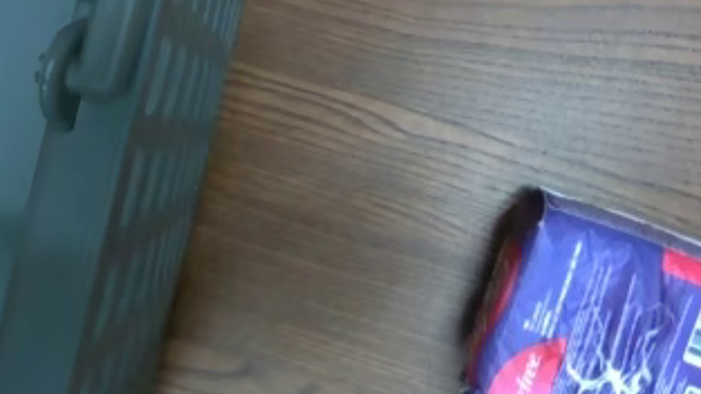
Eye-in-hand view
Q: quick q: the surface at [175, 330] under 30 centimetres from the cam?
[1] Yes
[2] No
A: 2
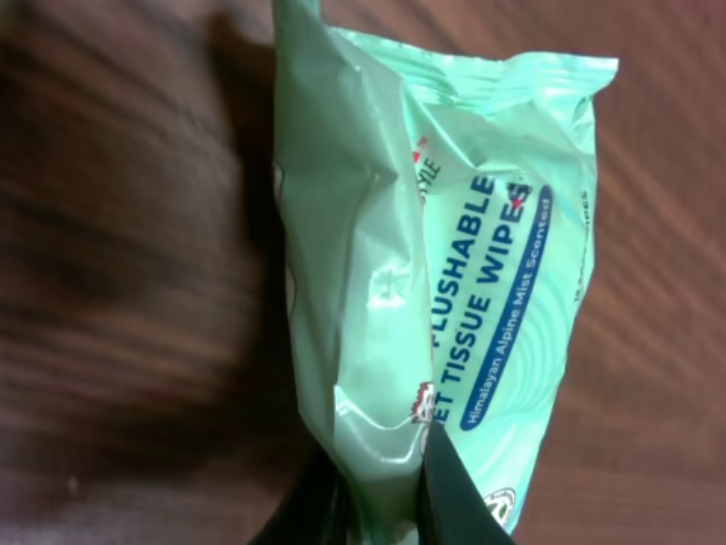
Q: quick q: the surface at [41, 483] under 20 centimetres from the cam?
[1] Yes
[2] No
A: 1
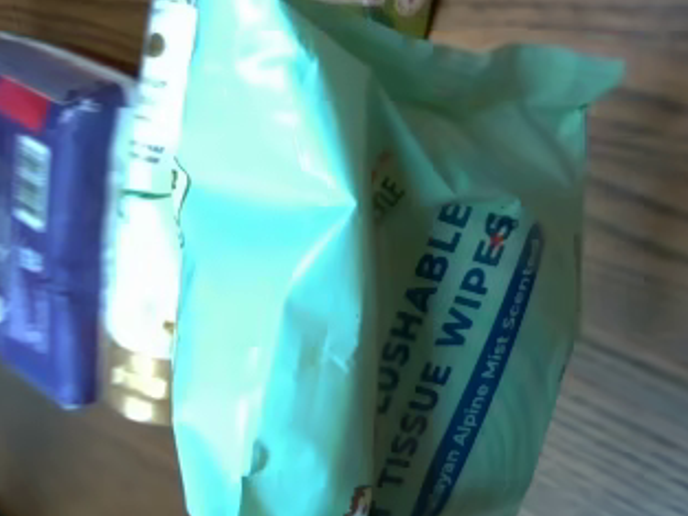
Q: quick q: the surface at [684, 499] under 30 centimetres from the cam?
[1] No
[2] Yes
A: 2
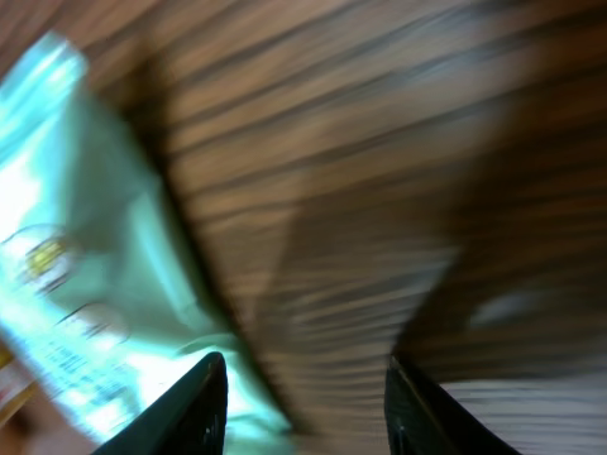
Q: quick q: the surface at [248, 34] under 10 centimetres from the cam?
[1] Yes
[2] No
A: 1
